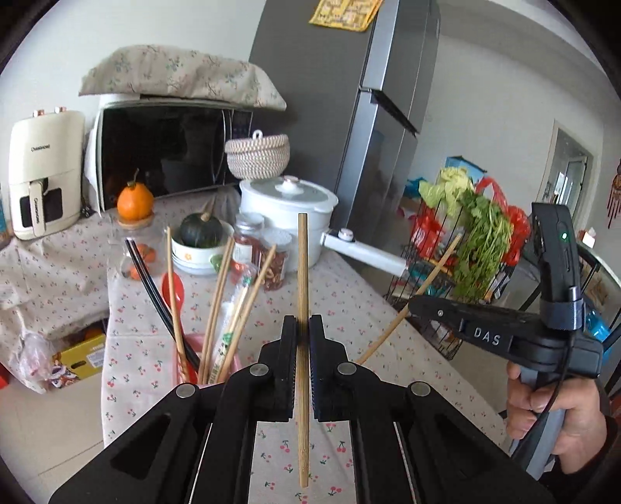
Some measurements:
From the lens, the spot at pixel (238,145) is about 0.500 m away.
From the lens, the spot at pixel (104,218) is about 0.441 m away.
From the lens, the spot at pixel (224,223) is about 0.550 m away.
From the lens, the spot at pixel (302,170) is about 0.802 m away.
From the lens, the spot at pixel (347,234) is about 0.540 m away.
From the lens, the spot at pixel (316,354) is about 0.087 m away.
